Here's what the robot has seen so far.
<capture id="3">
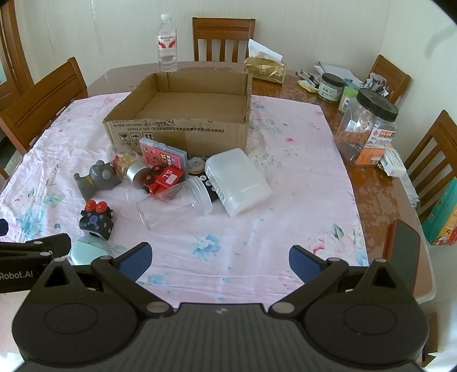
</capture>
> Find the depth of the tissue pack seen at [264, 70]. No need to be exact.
57 cm
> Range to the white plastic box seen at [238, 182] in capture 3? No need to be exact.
28 cm
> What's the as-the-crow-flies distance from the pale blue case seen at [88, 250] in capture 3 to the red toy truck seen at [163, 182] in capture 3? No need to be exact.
15 cm
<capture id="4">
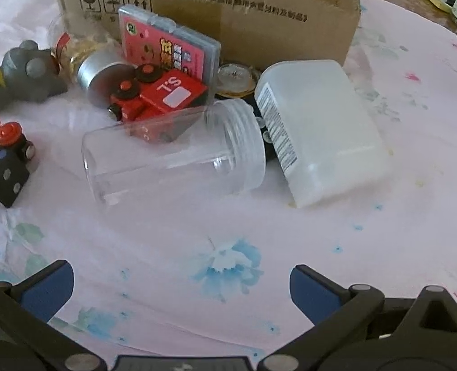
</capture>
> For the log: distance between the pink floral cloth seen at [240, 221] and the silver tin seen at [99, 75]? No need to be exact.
13 cm
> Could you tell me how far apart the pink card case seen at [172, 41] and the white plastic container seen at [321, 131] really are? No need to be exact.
11 cm
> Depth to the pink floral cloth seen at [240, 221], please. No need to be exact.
20 cm
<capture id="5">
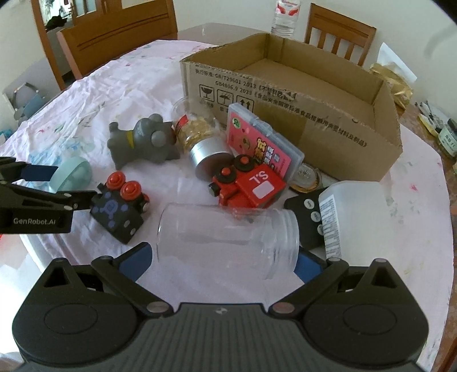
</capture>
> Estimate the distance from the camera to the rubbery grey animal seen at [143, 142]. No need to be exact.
19 cm
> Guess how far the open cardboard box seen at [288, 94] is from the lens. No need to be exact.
17 cm
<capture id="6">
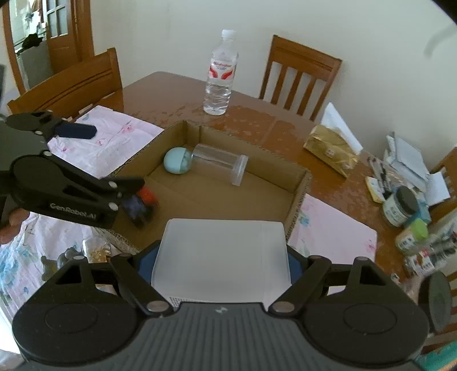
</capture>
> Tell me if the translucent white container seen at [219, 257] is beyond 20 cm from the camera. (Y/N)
N
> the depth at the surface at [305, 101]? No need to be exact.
104 cm
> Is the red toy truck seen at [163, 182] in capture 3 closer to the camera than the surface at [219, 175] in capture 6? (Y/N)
Y
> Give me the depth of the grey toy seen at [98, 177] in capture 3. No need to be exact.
30 cm
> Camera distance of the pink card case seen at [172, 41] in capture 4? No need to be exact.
21 cm
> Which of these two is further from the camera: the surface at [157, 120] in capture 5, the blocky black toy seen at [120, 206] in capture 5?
the surface at [157, 120] in capture 5
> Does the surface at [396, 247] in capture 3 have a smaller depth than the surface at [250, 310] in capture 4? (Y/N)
N
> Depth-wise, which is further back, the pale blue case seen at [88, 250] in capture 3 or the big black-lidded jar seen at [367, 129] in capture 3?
the big black-lidded jar
